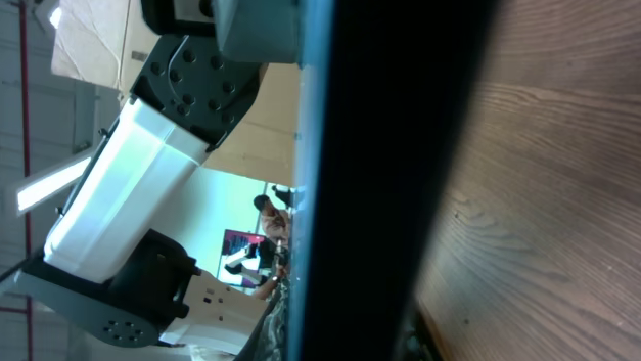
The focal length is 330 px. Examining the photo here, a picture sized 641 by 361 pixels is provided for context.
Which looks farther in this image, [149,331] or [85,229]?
[149,331]

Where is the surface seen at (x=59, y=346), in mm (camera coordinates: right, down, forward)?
(-2563, 1629, 3217)

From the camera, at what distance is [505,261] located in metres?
0.373

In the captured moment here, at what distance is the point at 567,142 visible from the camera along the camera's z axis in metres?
0.326

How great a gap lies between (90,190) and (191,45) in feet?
0.422

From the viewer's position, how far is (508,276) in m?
0.363

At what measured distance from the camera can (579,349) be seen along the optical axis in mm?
275

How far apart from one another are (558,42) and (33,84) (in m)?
3.280

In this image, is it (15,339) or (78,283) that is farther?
(15,339)

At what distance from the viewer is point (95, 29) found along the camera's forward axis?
0.721 metres

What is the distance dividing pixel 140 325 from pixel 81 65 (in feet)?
2.336

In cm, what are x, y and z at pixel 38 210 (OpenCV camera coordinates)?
(-228.9, 24.1, 264.7)

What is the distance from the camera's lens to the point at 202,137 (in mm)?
198

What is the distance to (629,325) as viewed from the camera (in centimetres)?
24.5

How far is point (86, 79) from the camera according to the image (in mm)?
748

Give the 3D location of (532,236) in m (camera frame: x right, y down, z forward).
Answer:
(0.220, 0.058, 0.344)

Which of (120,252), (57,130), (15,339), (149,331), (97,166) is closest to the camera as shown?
(97,166)

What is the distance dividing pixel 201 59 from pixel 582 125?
343 mm

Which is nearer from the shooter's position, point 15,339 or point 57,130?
point 57,130

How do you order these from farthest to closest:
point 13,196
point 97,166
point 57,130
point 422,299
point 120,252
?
1. point 57,130
2. point 13,196
3. point 422,299
4. point 120,252
5. point 97,166

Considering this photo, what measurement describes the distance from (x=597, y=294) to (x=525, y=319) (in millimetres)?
79

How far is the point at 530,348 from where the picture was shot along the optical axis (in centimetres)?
31.9

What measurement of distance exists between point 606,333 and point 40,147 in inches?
136.28
